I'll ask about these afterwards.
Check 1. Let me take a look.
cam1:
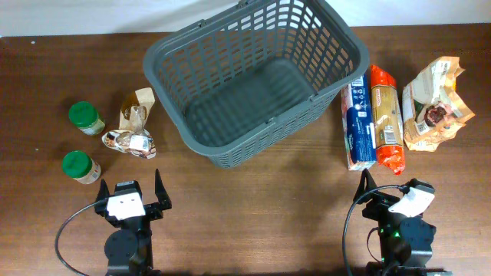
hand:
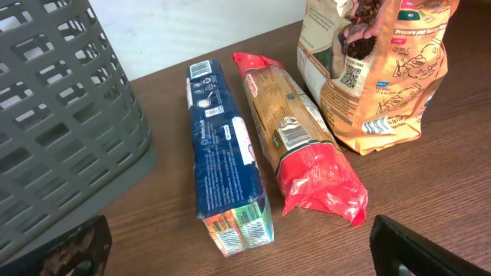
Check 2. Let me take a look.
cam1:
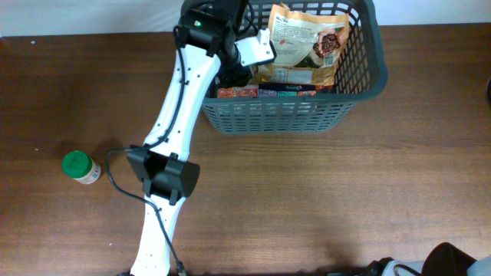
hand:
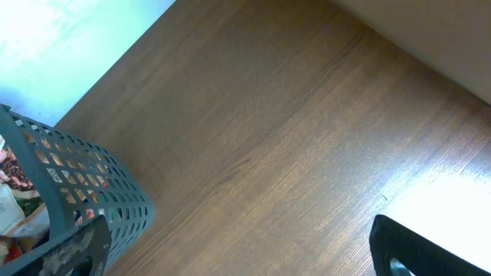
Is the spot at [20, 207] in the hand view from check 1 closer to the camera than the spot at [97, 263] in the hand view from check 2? no
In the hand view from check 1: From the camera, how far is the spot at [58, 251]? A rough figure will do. 0.07 meters
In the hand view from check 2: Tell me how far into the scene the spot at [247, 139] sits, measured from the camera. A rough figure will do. 0.52 meters
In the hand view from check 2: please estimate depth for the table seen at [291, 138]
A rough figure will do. 0.51 meters
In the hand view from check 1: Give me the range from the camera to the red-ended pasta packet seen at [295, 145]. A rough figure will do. 0.25 meters
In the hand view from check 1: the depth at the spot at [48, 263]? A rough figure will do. 0.06 meters
